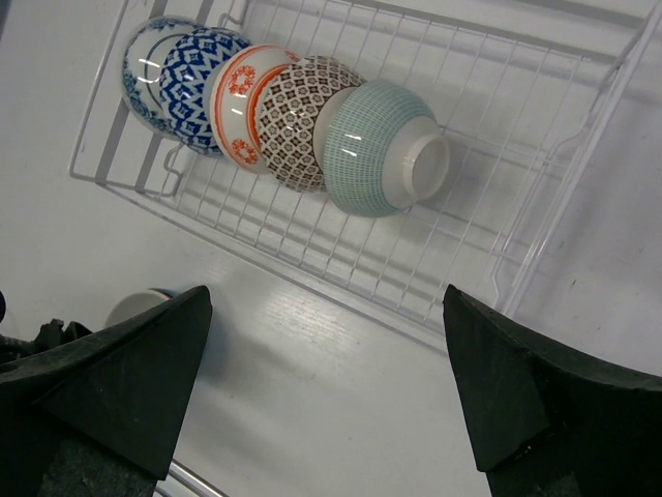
Would you be wrong to say the blue diamond-patterned bowl seen at (199, 56) is in neither the centre nor the left of the picture?
[A] no
[B] yes

[B]

Is the dish rack seen at (522, 103) closest to the right or left edge of the photo?
[A] right
[B] left

[A]

